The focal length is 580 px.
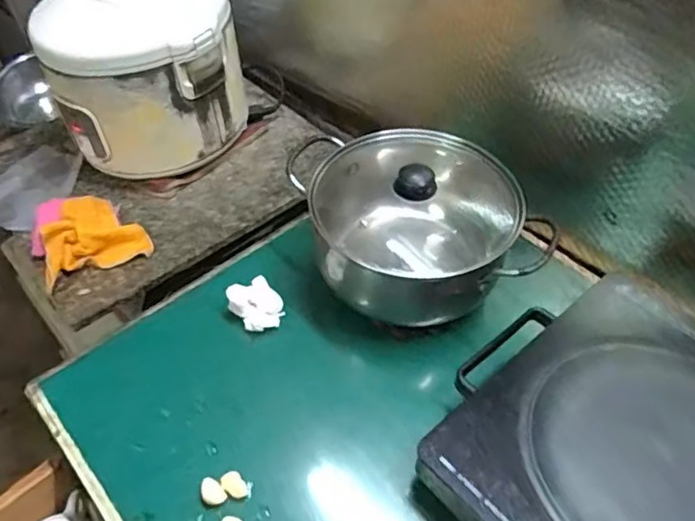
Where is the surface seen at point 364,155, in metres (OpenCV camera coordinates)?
(0.020, -0.127, 0.700)

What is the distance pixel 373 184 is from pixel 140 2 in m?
0.380

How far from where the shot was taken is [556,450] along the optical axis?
0.503m

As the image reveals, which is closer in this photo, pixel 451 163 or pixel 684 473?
pixel 684 473

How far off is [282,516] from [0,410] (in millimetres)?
1333

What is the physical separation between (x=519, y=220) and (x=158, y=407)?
419 millimetres

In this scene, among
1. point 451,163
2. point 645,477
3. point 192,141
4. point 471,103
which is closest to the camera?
point 645,477

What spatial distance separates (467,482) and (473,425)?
52 mm

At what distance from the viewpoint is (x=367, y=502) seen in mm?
549

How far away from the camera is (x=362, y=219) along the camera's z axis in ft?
2.464

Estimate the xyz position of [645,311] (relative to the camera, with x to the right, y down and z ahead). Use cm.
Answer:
(29.9, 5.2, 60.4)

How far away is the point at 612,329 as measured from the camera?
587 mm

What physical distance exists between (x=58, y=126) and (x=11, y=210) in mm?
236

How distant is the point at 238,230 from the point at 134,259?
14.5 centimetres

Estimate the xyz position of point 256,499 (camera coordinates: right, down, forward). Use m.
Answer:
(-0.085, 0.223, 0.535)

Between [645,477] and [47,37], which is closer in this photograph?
[645,477]

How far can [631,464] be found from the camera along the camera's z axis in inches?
19.73

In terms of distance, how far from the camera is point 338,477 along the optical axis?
0.562 metres

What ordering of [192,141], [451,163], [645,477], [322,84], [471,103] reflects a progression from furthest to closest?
[322,84]
[471,103]
[192,141]
[451,163]
[645,477]

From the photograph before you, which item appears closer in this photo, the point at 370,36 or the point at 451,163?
the point at 451,163

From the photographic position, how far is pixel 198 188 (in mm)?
841

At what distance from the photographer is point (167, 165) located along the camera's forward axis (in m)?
0.820

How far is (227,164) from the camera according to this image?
87.8 cm
